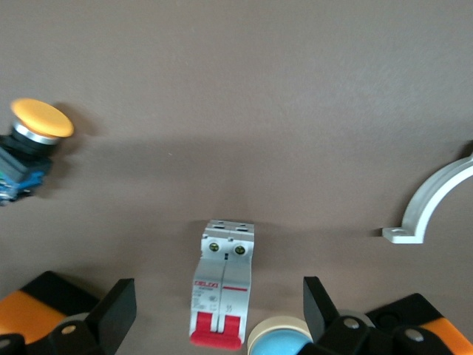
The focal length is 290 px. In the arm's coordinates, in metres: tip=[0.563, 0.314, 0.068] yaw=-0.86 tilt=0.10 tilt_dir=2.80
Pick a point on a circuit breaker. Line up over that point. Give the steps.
Circuit breaker: pixel (222, 292)
Where the gripper would land: (223, 266)
Offset right in the image ≈ 0.001 m
Offset up in the image ≈ -0.013 m
Image right, in the arm's axes = (cos(yaw), sin(yaw)) = (cos(-0.86), sin(-0.86)) = (0.652, -0.758)
Image up, in the arm's axes = (-sin(yaw), cos(yaw)) = (0.758, 0.652)
Move = offset right × image right + offset up × image up = 0.001 × (0.652, -0.758) + (-0.013) × (0.758, 0.652) = (-0.009, -0.009) m
Goal = tip + move = (0.563, 0.314) + (-0.009, -0.009) = (0.554, 0.305) m
Distance to move = √((-0.009)² + (-0.009)²) = 0.013 m
Lined up before moving (within 0.02 m)? 0.013 < 0.02, so yes
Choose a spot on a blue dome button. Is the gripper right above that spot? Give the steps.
Blue dome button: pixel (284, 340)
Where the gripper would land: (223, 266)
Offset right in the image ≈ 0.042 m
Offset up in the image ≈ -0.078 m
Image right, in the arm's axes = (cos(yaw), sin(yaw)) = (cos(-0.86), sin(-0.86)) = (0.652, -0.758)
Image up, in the arm's axes = (-sin(yaw), cos(yaw)) = (0.758, 0.652)
Move = offset right × image right + offset up × image up = 0.042 × (0.652, -0.758) + (-0.078) × (0.758, 0.652) = (-0.032, -0.083) m
Goal = tip + move = (0.563, 0.314) + (-0.032, -0.083) = (0.531, 0.231) m
Distance to move = √((-0.032)² + (-0.083)²) = 0.089 m
Lined up (within 0.02 m)? 0.089 ≥ 0.02, so no
